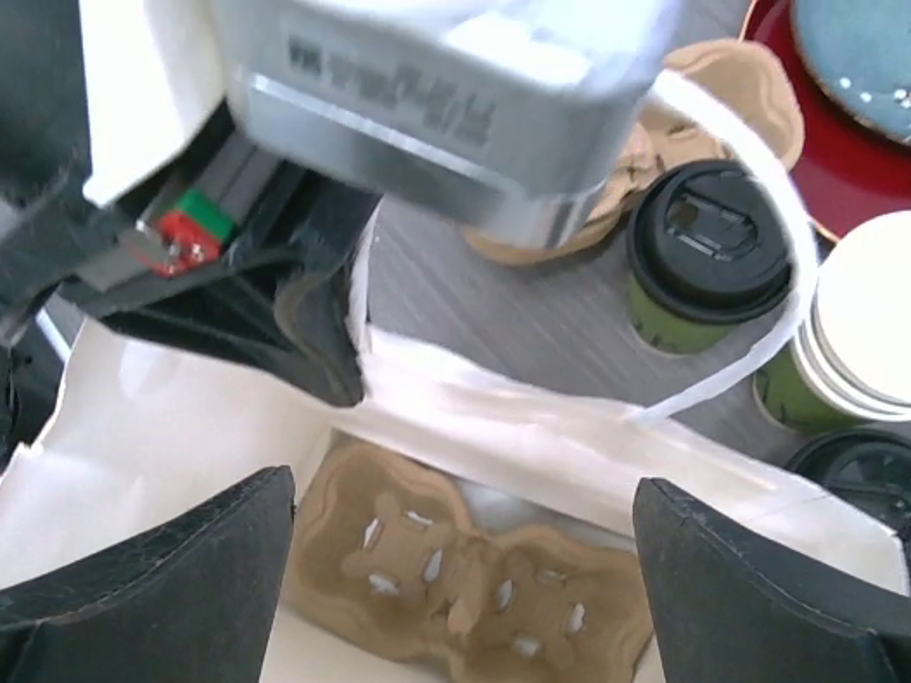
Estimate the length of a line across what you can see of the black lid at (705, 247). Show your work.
Real size ≈ 8.2 cm
Opposite edges: (669, 174), (742, 321)
Size in pixels = √((742 − 669)² + (321 − 174)²) = 164 px
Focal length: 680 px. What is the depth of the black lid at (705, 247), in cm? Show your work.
Depth = focal length × real size / size in pixels = 680 × 8.2 / 164 = 34.0 cm
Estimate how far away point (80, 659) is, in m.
0.07
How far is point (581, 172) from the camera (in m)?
0.06
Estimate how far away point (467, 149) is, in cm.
6.4
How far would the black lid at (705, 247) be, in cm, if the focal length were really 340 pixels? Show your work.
Depth = focal length × real size / size in pixels = 340 × 8.2 / 164 = 17.0 cm
